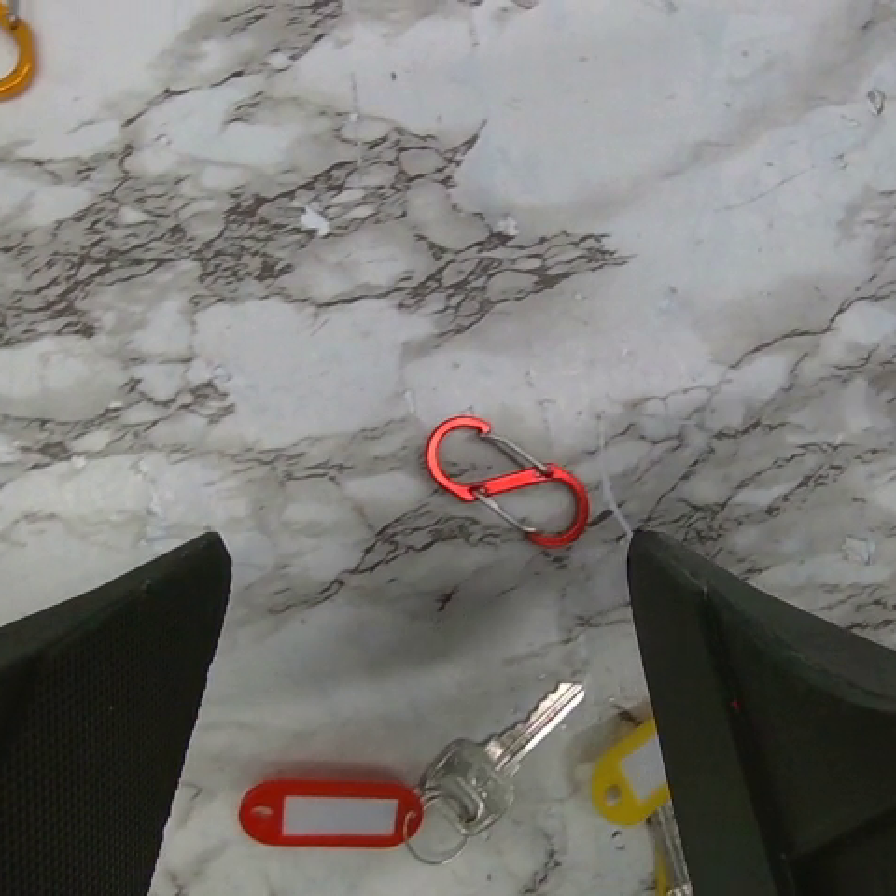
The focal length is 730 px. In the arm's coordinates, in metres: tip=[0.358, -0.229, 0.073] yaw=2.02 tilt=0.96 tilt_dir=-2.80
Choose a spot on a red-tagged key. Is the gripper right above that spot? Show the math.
Red-tagged key: pixel (284, 811)
Where the gripper would land: (405, 539)
Offset right in the picture ≈ -0.033 m
Offset up in the picture ≈ -0.072 m
Picture right, in the arm's axes = (cos(yaw), sin(yaw)) = (cos(2.02), sin(2.02)) = (-0.434, 0.901)
Picture up, in the arm's axes = (-sin(yaw), cos(yaw)) = (-0.901, -0.434)
Move = offset right * picture right + offset up * picture up = -0.033 * (-0.434, 0.901) + (-0.072) * (-0.901, -0.434) = (0.079, 0.002) m
New position = tip + move = (0.358, -0.229) + (0.079, 0.002) = (0.437, -0.227) m
Distance to move = sqrt(0.079^2 + 0.002^2) = 0.079 m
Lined up (within 0.02 m)? 0.079 >= 0.02, so no
